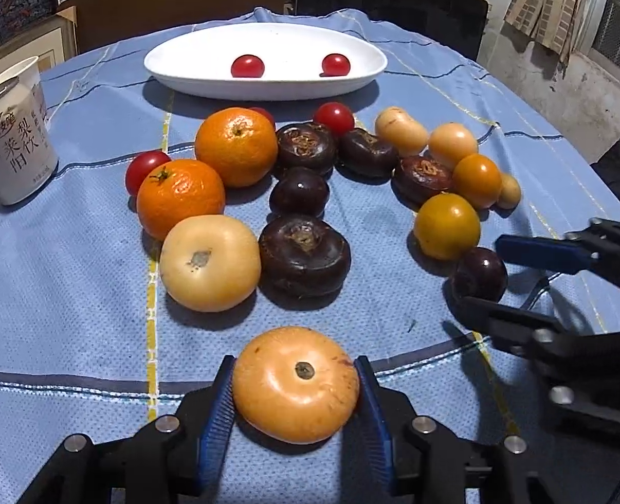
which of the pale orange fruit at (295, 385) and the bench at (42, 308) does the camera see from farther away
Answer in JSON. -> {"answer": "bench"}
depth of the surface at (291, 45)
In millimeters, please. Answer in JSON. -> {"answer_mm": 360}
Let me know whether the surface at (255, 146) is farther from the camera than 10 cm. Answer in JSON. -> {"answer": true}
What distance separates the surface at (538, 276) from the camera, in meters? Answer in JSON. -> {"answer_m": 0.159}
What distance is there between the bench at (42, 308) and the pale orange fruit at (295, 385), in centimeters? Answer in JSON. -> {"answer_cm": 14.1}
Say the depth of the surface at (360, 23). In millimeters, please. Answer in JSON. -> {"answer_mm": 497}
